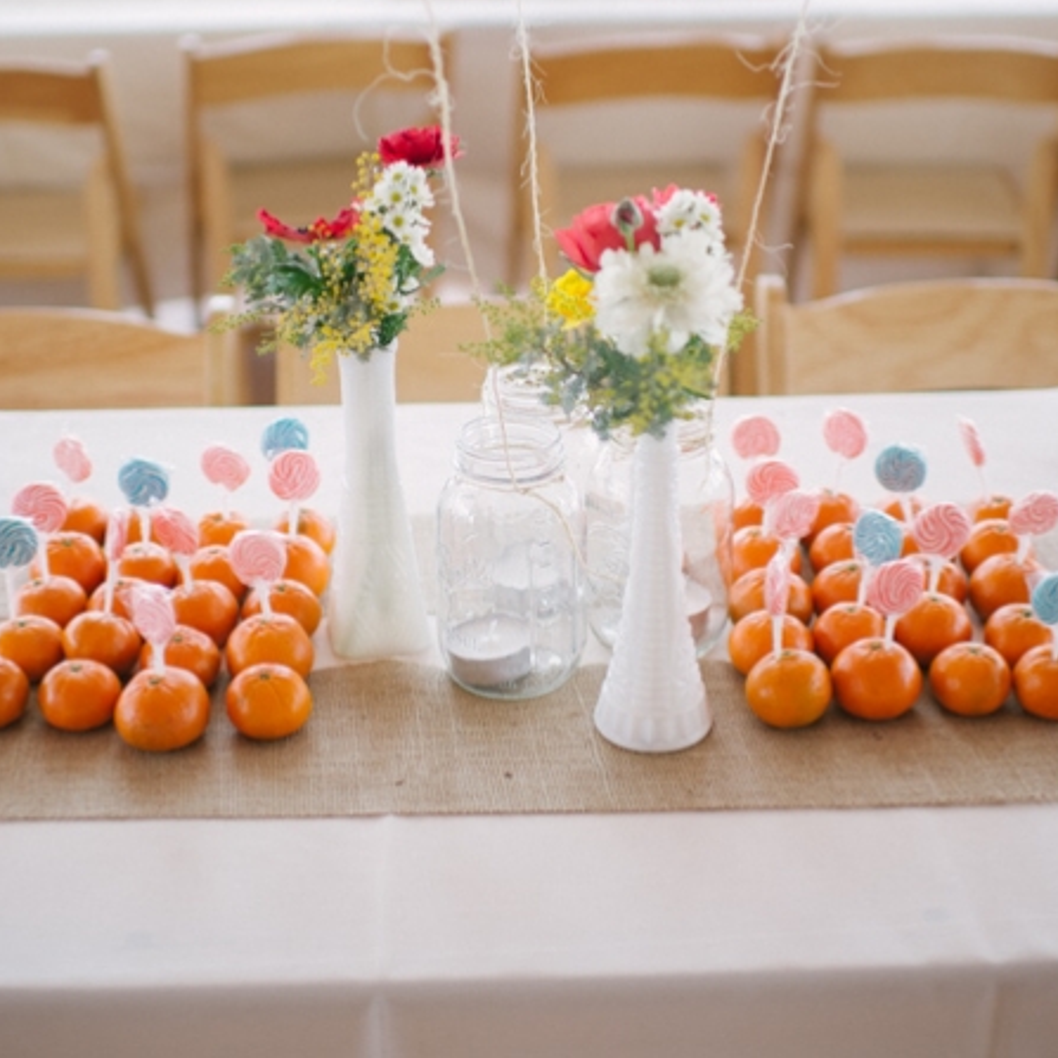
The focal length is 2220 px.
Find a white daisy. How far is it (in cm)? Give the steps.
Position in the image: (666, 294)
Opposite edges: (595, 308), (732, 280)
Span in the image = √((732 − 595)² + (308 − 280)²) = 140 px
Physical span ≈ 8.1 cm
Depth = focal length × physical span / span in the image = 2220 × 8.1 / 140 = 128.4 cm
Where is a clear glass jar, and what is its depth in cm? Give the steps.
Position in the image: (510, 562)
Opposite edges: (505, 420), (512, 699)
Span in the image = √((512 − 505)² + (699 − 420)²) = 279 px
Physical span ≈ 19.1 cm
Depth = focal length × physical span / span in the image = 2220 × 19.1 / 279 = 152.0 cm
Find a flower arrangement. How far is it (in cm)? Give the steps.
Position in the image: (630, 313)
Opposite edges: (547, 398), (723, 218)
Span in the image = √((723 − 547)² + (398 − 218)²) = 252 px
Physical span ≈ 14.9 cm
Depth = focal length × physical span / span in the image = 2220 × 14.9 / 252 = 131.3 cm
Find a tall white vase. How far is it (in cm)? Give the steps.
Position in the image: (654, 621)
Opposite edges: (652, 751), (656, 434)
Span in the image = √((656 − 652)² + (751 − 434)²) = 317 px
Physical span ≈ 20.5 cm
Depth = focal length × physical span / span in the image = 2220 × 20.5 / 317 = 143.6 cm
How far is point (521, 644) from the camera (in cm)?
151.6
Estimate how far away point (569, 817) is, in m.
1.391
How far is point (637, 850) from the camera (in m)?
1.362
